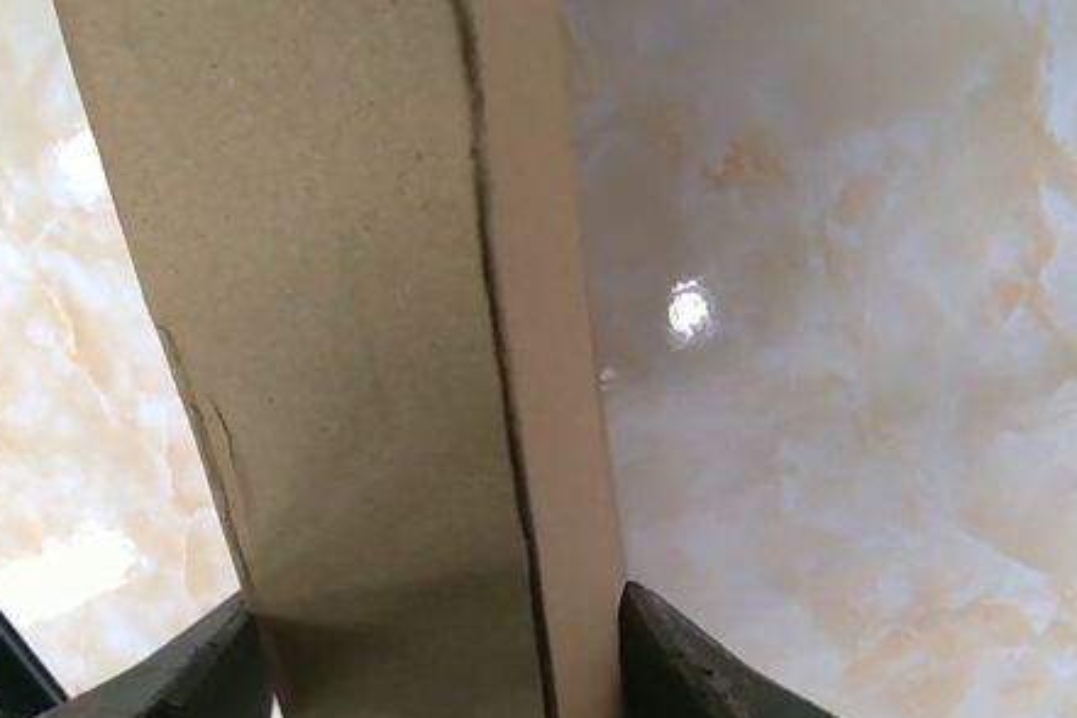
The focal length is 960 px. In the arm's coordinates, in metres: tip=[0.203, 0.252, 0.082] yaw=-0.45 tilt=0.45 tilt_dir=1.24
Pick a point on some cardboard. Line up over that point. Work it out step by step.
Cardboard: pixel (321, 64)
Going straight down, the gripper lands at: (447, 606)
Gap right in the image ≈ -0.010 m
Gap up in the image ≈ 0.078 m
Image right, in the arm's axes = (cos(yaw), sin(yaw)) = (cos(-0.45), sin(-0.45)) = (0.900, -0.435)
Image up, in the arm's axes = (-sin(yaw), cos(yaw)) = (0.435, 0.900)
Move = gap right · image right + gap up · image up = -0.010 · (0.900, -0.435) + 0.078 · (0.435, 0.900) = (0.025, 0.075) m
Goal = tip + move = (0.203, 0.252) + (0.025, 0.075) = (0.228, 0.327) m
Distance to move = √(0.025² + 0.075²) = 0.079 m
Already lined up (within 0.02 m)? 0.079 ≥ 0.02, so no
